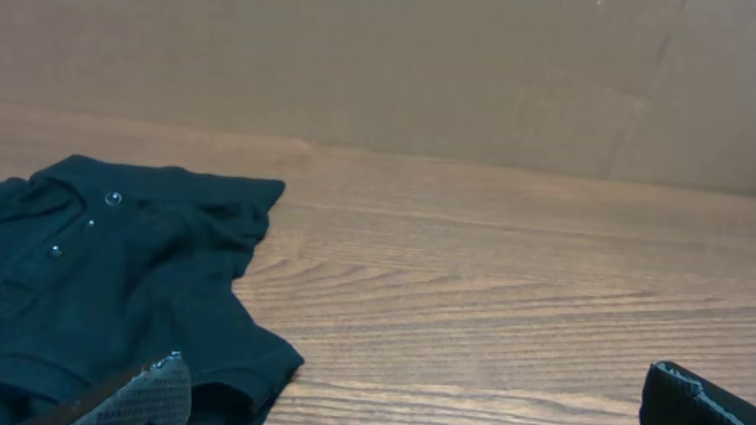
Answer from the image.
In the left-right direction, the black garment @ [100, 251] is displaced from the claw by 9 inches to the left.
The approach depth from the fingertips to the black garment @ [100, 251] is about 9 inches.
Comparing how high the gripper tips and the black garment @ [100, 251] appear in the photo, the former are lower.
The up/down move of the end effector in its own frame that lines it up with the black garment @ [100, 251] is 4 inches down.
